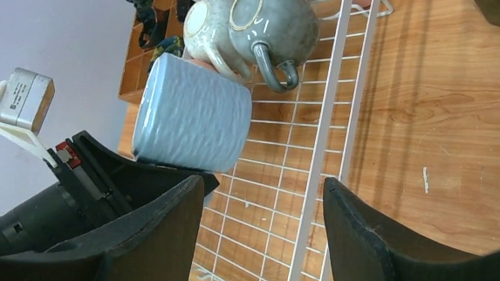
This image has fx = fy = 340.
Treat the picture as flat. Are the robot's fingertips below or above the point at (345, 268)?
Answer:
Above
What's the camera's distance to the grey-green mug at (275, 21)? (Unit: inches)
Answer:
14 inches
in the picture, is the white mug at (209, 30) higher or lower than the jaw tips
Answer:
Higher
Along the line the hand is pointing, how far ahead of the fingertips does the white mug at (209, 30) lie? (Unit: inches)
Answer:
12 inches
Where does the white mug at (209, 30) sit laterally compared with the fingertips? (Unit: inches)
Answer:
Left 3 inches
